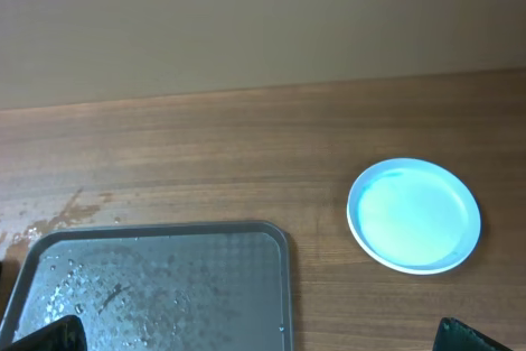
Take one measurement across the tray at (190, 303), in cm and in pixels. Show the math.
Real span ~ 40.3 cm
Opposite edges: (6, 312), (291, 312)
Span in the image = 291 - 6 = 285 px
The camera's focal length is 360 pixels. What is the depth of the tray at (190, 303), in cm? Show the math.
Distance from the camera = focal length * real span / span in the image = 360 * 40.3 / 285 = 50.9 cm
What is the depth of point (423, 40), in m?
0.650
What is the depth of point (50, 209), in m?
0.620
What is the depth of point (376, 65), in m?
0.694
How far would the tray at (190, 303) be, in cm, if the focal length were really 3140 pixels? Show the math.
Distance from the camera = focal length * real span / span in the image = 3140 * 40.3 / 285 = 444.0 cm
